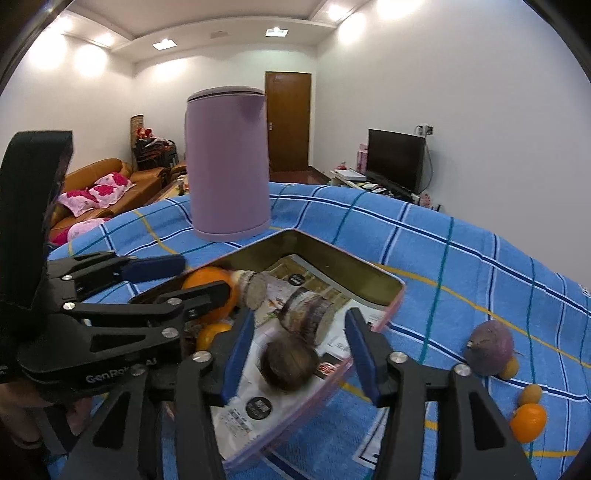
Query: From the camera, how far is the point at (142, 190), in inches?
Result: ~83.8 in.
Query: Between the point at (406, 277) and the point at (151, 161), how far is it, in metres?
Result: ~4.150 m.
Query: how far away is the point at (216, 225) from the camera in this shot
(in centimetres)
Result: ~31.9 cm.
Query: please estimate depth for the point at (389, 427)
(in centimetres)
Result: ~4.4 cm.
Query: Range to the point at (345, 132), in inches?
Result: ~104.9 in.
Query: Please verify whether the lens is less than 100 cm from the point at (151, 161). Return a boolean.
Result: False
